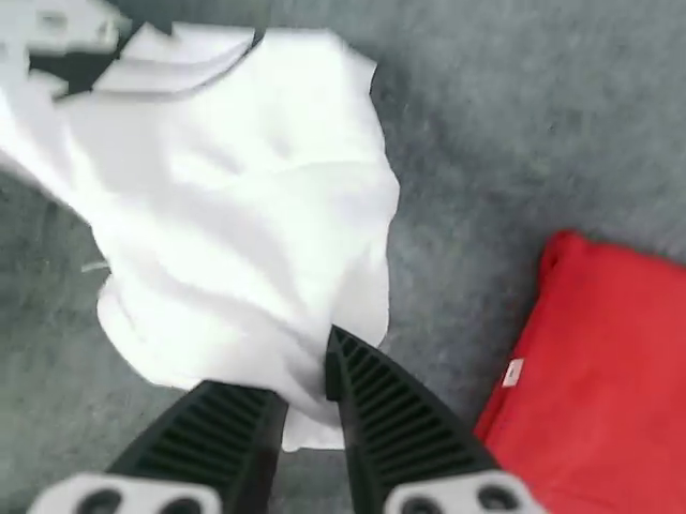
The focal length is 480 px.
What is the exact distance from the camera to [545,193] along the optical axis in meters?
0.291

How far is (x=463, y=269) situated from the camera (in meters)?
0.288

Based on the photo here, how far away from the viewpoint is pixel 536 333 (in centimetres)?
26.9

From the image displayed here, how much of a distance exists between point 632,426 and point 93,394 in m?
0.311

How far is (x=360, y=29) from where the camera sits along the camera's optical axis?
10.55 inches

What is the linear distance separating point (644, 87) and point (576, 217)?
89 mm

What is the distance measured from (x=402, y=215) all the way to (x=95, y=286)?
172 millimetres

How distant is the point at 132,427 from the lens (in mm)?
268

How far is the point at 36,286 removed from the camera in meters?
0.255

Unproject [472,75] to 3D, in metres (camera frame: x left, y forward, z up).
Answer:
(-0.068, 0.279, 0.105)

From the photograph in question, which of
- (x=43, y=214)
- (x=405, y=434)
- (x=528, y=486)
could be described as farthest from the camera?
(x=528, y=486)

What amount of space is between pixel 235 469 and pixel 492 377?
0.786ft

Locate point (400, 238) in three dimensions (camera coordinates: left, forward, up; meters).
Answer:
(-0.027, 0.281, 0.011)

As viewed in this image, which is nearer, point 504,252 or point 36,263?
point 36,263

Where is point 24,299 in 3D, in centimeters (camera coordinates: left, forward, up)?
(17.3, 25.5, -2.2)

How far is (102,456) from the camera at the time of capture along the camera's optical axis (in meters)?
0.267

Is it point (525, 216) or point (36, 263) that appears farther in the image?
point (525, 216)

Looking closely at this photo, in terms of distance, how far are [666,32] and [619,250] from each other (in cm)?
13.8

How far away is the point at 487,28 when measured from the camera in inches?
10.93

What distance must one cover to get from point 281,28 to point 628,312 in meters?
0.253

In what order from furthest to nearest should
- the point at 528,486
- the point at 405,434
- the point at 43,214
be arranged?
the point at 528,486 > the point at 43,214 > the point at 405,434

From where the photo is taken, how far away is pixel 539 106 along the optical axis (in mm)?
286
